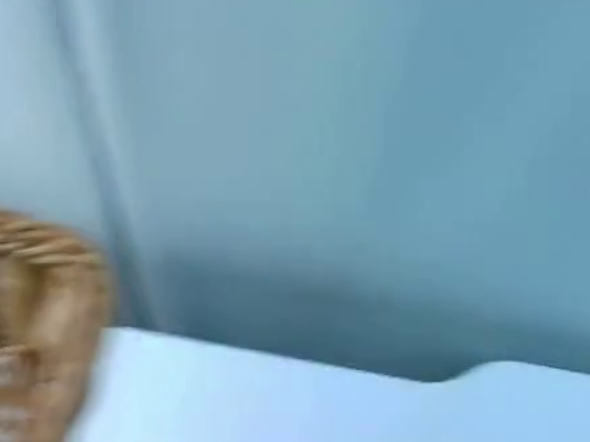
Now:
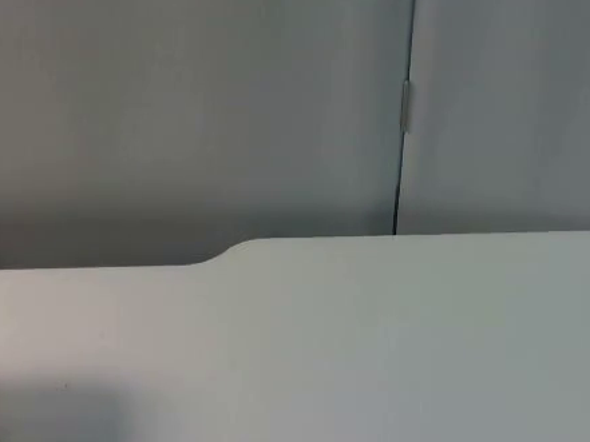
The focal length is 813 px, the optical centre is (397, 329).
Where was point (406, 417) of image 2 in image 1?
out of view
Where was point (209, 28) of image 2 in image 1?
[555, 133]
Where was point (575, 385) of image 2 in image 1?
out of view
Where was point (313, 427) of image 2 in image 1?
out of view
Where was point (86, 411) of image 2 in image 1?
out of view
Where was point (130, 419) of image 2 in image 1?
out of view
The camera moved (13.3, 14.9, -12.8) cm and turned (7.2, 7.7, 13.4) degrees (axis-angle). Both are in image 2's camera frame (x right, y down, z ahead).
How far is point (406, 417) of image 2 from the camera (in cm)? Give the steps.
In image 1: out of view, so can't triangulate
Estimated depth ≈ 56.5 cm
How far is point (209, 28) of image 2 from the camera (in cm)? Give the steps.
In image 1: (555, 133)
Lens distortion: small
Corrected for the turn = (555, 133) rotated by (-7.2, -7.7, -13.4) degrees = (406, 222)
Disparity in x = 406 - 209 = 197 px
Pixels from centre = 406 - 397 = 9 px
Depth = (focal length × move right - pixels from centre × move ahead) / disparity = (813 × 13.3 - 9 × (-12.8)) / 197 = (10812.9 - (-115.2)) / 197 = 10928.1 / 197 = 55.5 cm
